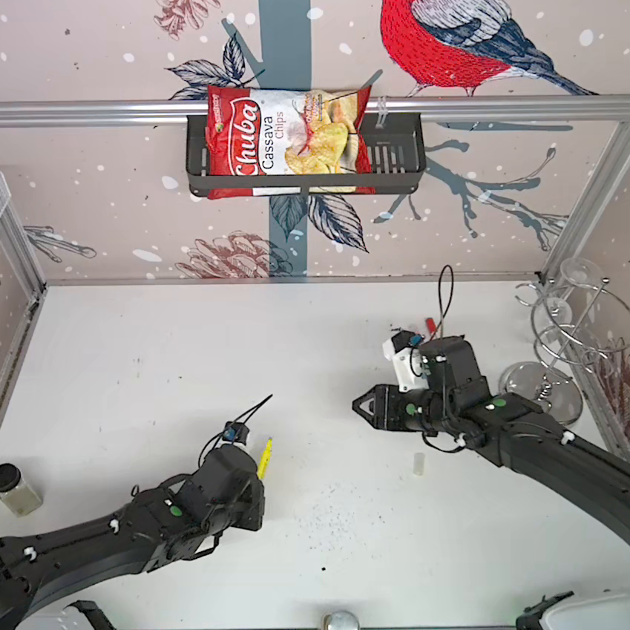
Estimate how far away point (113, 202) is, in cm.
112.7
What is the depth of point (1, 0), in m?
0.831
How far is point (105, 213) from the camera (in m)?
1.135
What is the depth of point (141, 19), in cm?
86.8
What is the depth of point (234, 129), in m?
0.890
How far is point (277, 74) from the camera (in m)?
0.934
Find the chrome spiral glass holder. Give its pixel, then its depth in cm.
(579, 320), 116.2 cm
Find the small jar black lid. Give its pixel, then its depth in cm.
(6, 477), 84.4 cm
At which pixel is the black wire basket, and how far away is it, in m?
(399, 150), 0.963 m
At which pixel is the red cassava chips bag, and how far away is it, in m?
(260, 141), 0.899 m
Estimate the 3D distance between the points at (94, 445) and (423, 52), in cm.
88.9
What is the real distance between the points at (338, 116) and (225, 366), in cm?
51.0
